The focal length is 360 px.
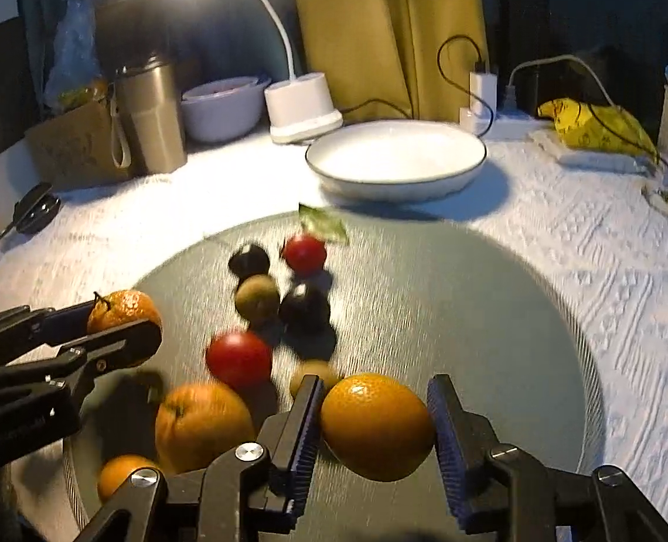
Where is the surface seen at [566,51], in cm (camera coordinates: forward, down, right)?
(39.7, -35.1, 34.4)

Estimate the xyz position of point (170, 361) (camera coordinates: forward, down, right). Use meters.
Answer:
(0.196, 0.052, -0.099)

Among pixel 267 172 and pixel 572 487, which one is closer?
pixel 572 487

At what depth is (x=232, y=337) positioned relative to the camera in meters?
0.168

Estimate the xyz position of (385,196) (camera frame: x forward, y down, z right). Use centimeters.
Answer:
(28.9, -6.1, 4.1)

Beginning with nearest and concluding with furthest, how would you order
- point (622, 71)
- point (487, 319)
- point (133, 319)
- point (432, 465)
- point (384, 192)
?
point (432, 465), point (133, 319), point (487, 319), point (384, 192), point (622, 71)

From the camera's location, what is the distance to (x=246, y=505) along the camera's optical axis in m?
0.062

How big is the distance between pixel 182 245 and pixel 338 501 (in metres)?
0.248

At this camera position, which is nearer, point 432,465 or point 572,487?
point 572,487

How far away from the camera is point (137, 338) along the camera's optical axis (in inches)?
5.99

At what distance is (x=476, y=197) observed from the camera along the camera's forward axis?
29.9 centimetres

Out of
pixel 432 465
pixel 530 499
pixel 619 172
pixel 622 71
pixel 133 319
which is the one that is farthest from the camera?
pixel 622 71

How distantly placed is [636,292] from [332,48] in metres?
0.485

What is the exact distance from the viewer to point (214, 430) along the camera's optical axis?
0.121 meters

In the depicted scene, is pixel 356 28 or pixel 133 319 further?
pixel 356 28

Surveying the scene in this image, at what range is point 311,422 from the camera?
3.68 inches

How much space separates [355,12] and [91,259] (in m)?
0.439

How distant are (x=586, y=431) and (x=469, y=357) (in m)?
0.071

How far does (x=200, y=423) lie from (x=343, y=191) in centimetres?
22.7

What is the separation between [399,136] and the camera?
15.68 inches

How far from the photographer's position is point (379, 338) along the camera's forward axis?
0.189 metres

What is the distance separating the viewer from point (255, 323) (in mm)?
201

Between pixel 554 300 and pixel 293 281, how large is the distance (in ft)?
0.545
